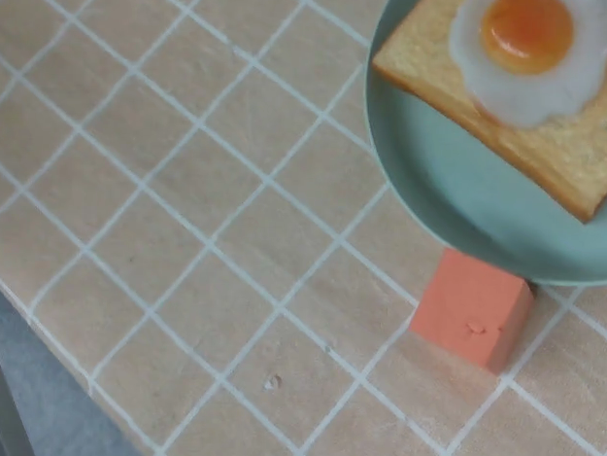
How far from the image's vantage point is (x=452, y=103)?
0.366 metres

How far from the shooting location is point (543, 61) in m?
0.352

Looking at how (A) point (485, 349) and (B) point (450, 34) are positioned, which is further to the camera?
(B) point (450, 34)

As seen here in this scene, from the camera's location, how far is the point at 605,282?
32.9cm

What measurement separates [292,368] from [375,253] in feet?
0.199

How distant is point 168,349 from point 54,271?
7.3cm

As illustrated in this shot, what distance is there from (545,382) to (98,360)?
201 millimetres

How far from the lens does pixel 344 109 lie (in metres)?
0.411

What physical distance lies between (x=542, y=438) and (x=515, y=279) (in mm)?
67

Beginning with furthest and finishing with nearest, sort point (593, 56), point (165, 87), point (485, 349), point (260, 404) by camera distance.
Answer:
1. point (165, 87)
2. point (260, 404)
3. point (593, 56)
4. point (485, 349)

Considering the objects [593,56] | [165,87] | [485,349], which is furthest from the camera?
[165,87]

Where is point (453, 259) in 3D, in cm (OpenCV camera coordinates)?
(5.8, 1.2, 33.7)

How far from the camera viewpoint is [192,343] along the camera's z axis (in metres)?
0.403

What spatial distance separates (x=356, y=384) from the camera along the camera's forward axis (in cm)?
37.1

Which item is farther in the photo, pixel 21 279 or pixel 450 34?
pixel 21 279

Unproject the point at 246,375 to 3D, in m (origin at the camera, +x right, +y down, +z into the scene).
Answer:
(-0.024, 0.064, 0.389)

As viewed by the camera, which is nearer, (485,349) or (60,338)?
(485,349)

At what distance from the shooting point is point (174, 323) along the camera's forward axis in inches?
16.07

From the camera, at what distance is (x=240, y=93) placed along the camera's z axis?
0.432 metres

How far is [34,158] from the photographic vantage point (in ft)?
1.510

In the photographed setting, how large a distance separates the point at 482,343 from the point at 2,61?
301 millimetres

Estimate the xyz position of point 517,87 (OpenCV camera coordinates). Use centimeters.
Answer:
(8.7, -5.8, 35.4)

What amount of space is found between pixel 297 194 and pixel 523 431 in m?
0.146
